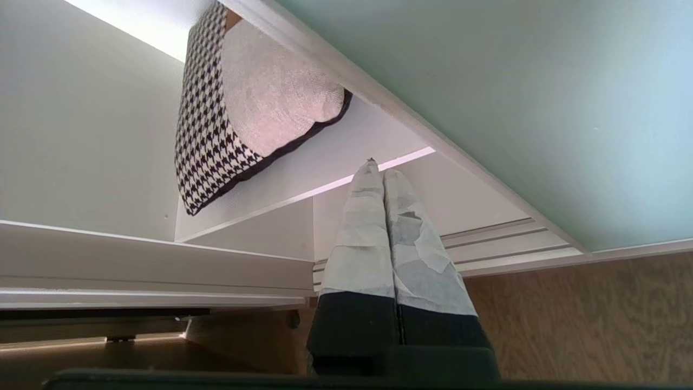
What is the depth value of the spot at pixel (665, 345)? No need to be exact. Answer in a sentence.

Seen from the camera, the spot at pixel (665, 345) lies at a depth of 64 centimetres.

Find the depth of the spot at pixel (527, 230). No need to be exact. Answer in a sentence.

The spot at pixel (527, 230) has a depth from the camera of 75 centimetres.

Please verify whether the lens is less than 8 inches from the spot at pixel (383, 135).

No.

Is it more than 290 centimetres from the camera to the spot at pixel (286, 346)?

No.

